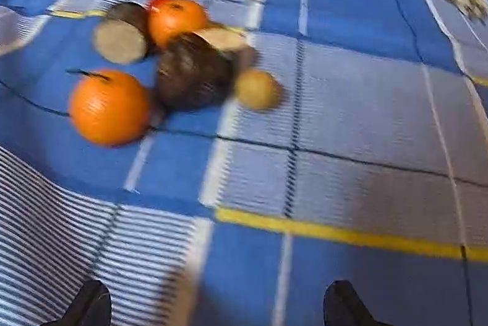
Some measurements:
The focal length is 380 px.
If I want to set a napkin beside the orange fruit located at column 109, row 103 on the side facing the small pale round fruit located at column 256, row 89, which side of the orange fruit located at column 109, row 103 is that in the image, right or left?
right
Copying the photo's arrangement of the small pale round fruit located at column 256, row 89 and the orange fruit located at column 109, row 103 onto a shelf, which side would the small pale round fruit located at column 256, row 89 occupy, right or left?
right
